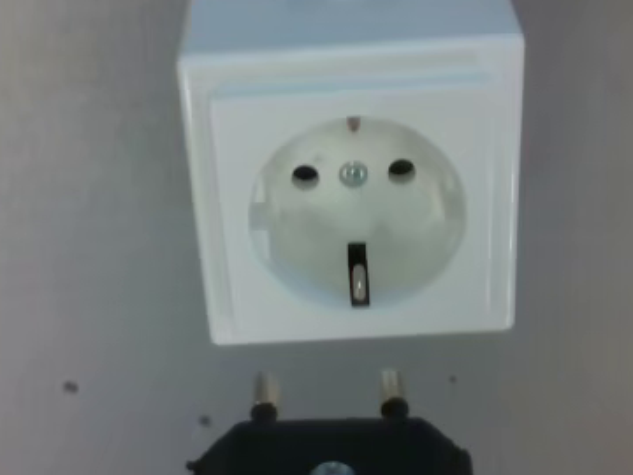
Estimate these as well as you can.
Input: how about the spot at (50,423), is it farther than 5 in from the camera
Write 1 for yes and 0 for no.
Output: 1
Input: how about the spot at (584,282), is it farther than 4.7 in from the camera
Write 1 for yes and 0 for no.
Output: 1
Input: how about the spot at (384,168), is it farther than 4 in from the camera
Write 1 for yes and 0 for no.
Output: 1
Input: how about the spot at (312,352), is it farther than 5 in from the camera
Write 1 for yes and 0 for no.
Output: 1
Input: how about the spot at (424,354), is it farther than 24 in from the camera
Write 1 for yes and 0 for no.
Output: 0
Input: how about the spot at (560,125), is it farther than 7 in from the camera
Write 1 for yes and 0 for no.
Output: 1
